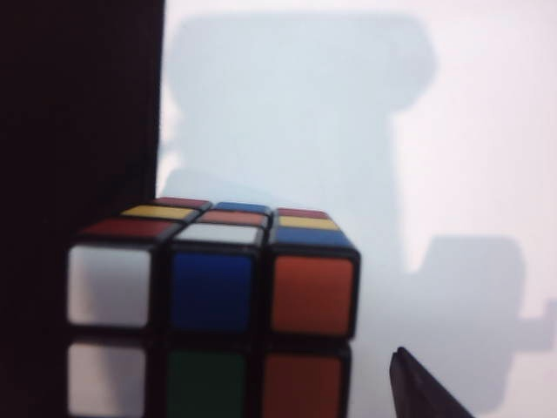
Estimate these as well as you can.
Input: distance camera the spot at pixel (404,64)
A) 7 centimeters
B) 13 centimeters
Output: B
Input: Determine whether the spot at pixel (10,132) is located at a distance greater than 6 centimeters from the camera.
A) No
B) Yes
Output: B
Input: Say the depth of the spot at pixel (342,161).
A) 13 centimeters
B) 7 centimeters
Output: A
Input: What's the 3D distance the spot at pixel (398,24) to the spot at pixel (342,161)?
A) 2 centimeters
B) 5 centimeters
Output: B
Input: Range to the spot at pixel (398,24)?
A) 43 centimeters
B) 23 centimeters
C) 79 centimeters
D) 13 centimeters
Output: D
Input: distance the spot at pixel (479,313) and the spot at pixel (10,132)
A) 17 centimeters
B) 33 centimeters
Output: A
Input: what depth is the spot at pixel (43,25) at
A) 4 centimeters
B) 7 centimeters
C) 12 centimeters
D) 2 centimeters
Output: C
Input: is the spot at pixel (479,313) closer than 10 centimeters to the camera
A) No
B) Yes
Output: A
